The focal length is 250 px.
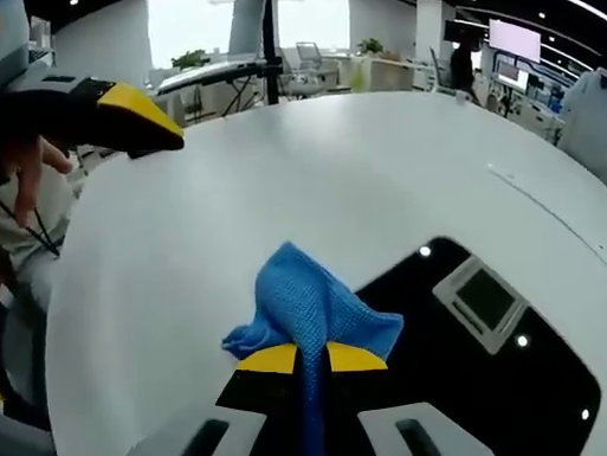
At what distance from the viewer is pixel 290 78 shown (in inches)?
100.79

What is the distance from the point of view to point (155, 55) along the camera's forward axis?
278.9cm

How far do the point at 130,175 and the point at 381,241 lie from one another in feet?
1.224

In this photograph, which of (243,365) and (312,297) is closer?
(243,365)

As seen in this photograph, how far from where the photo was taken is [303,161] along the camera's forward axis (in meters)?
0.305

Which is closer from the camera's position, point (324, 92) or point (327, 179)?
point (327, 179)

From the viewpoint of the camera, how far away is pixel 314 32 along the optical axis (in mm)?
3765

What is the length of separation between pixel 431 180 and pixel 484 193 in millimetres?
75

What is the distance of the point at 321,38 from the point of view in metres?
3.864

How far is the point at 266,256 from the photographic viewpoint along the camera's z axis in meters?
0.189

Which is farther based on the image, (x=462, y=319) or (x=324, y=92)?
(x=324, y=92)

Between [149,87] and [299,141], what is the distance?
2.454m

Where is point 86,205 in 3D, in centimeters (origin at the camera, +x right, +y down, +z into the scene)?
(-32.9, -3.6, 27.3)

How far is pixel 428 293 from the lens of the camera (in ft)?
0.495

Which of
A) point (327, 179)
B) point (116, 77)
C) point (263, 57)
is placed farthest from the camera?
point (116, 77)

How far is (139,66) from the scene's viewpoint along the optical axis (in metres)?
2.743

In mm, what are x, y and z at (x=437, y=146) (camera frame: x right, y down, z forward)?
(217, -133, 348)

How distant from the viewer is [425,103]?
1.959ft

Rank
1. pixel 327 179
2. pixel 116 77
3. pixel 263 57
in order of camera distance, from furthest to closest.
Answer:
pixel 116 77 > pixel 263 57 > pixel 327 179

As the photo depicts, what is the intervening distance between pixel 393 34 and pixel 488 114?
5.586 m

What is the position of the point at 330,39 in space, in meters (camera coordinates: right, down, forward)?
(0.565, -3.757, 3.929)

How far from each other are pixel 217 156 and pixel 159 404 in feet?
1.034

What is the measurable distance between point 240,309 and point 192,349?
0.043m
